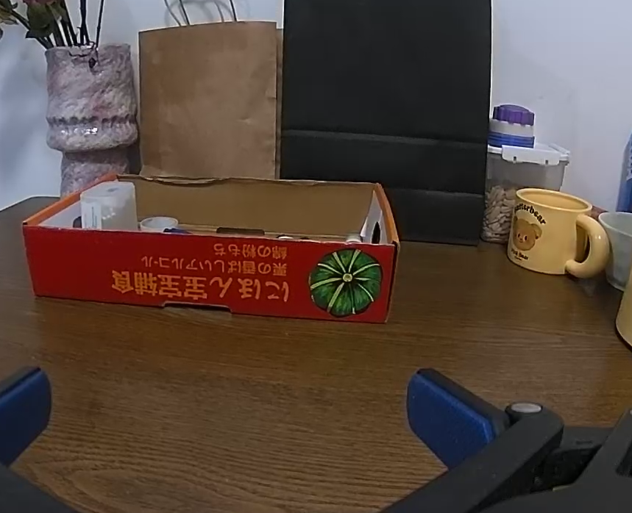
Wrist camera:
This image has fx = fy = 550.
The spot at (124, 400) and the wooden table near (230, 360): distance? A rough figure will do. 0.09 meters
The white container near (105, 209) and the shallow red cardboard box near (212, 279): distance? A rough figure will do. 0.14 meters
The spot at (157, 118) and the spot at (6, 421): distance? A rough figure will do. 0.69 meters
